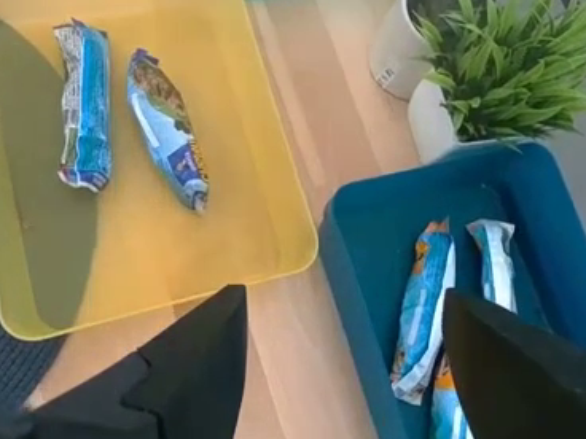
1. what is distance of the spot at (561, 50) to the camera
Around 30.8 centimetres.
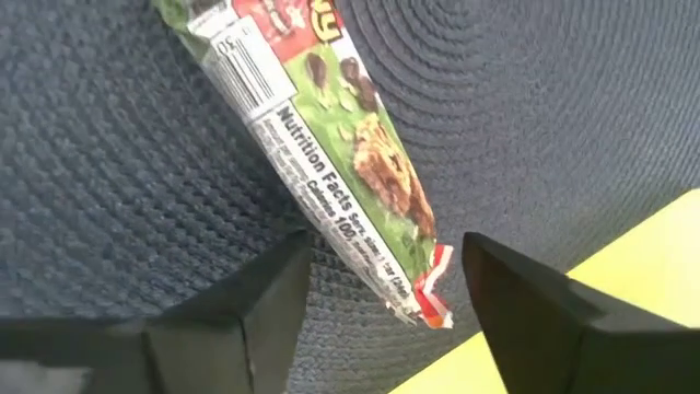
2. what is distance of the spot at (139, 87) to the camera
Around 9.0 centimetres.
